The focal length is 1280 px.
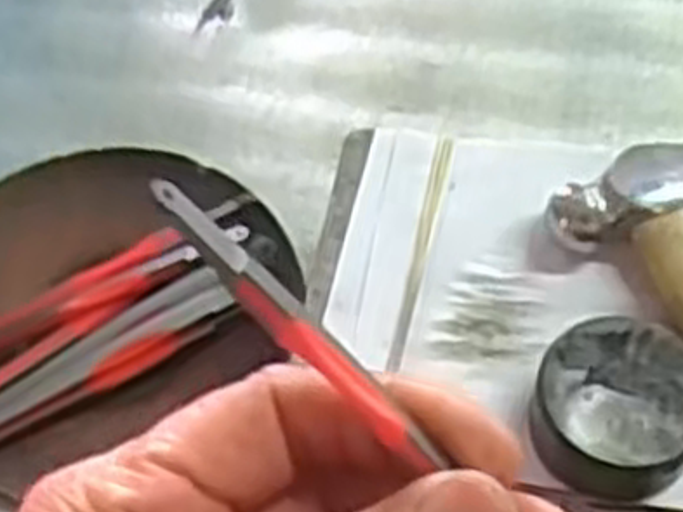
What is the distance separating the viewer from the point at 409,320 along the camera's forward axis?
1.034ft

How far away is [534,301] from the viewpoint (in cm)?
31.8

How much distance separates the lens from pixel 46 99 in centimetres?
42.6

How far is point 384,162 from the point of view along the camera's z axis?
0.341 meters

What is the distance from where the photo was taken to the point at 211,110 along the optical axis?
0.420 metres

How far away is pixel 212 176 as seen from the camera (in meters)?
0.390

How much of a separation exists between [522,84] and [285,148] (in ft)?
0.274

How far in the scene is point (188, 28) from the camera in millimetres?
439

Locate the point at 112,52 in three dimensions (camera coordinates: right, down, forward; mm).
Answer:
(-78, -69, 433)

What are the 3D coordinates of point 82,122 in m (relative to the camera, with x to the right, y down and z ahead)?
(-0.085, -0.044, 0.419)

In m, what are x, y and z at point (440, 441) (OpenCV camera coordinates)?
(0.016, 0.031, 0.211)

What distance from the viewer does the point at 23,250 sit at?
1.270 feet

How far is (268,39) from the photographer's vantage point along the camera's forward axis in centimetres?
43.8

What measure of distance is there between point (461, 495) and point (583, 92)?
251mm
